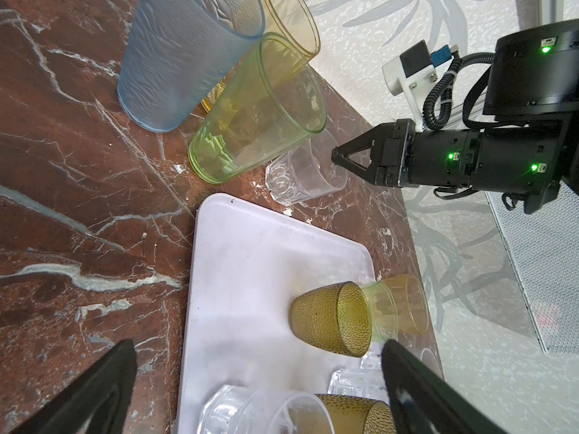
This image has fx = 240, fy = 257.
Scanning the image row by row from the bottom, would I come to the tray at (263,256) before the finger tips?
No
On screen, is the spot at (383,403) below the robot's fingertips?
Yes
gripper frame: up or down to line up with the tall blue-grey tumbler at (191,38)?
Up
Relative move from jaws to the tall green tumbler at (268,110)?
Right by 0.006 metres, up by 0.071 metres and forward by 0.134 metres
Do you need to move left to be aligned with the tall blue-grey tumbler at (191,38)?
Yes
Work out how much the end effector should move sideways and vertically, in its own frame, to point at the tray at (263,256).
Right by 0.004 metres and down by 0.096 metres
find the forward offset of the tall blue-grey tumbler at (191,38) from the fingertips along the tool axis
Approximately 0.132 metres
